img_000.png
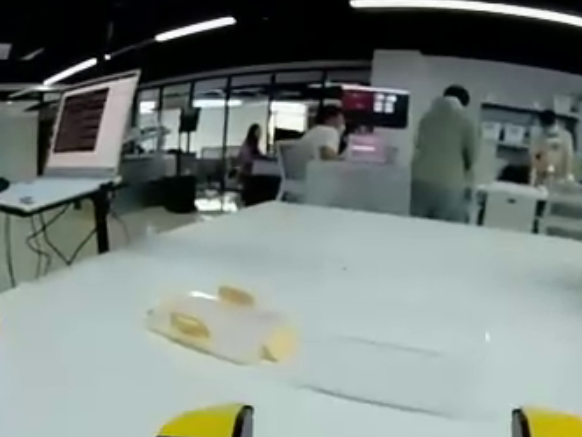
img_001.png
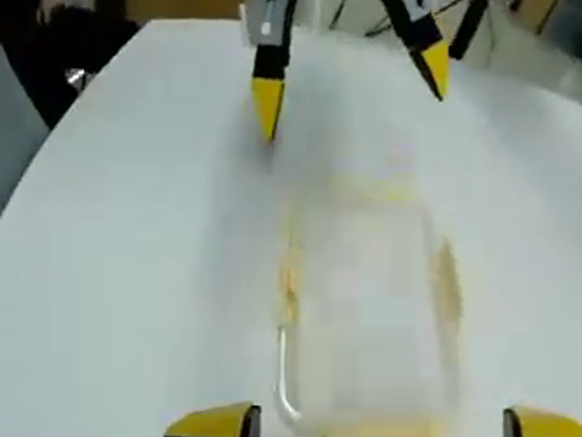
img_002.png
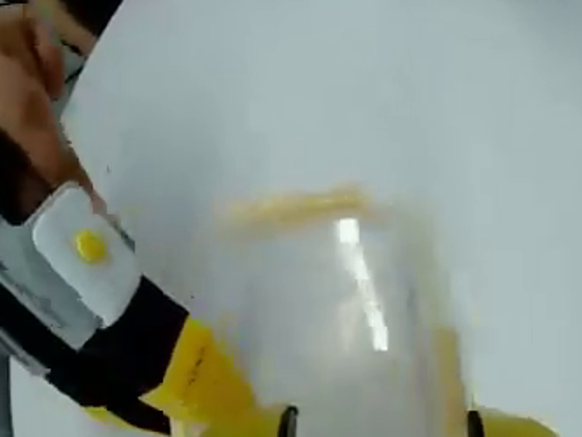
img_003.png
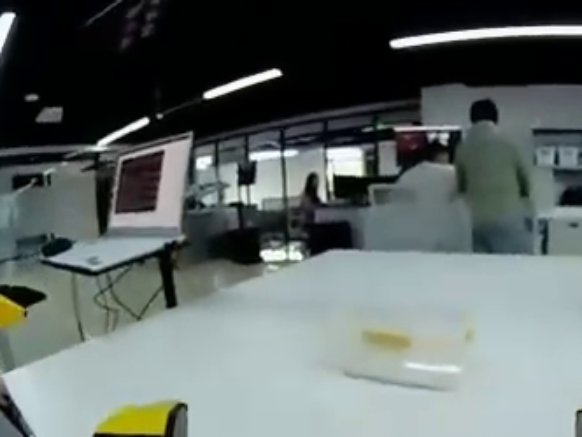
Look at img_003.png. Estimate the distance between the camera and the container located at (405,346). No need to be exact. 38 cm
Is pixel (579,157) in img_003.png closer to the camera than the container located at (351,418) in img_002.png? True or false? false
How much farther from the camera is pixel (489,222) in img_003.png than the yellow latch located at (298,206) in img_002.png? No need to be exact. 202 cm
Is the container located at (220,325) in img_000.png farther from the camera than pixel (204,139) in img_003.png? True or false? false
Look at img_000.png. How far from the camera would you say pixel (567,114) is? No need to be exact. 433 cm
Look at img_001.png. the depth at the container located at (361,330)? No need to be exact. 22 cm
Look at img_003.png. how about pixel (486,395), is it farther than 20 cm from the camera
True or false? true
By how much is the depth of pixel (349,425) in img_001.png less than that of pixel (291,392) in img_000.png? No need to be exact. 15 cm
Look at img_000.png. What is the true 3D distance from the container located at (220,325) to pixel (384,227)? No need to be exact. 69 cm
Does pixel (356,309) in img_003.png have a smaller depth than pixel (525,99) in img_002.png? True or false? false
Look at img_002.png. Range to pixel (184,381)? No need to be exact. 9 cm
